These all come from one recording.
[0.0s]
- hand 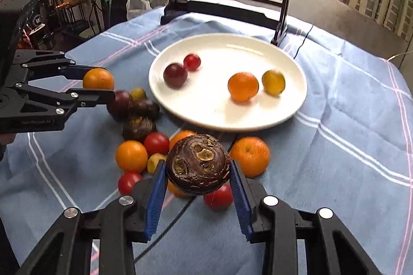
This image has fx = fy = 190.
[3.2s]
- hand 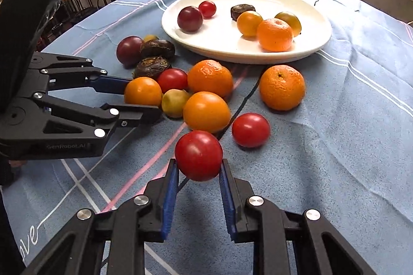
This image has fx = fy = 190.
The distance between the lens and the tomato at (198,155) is 4.2 inches.
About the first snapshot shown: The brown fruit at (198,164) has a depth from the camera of 4.2 inches.
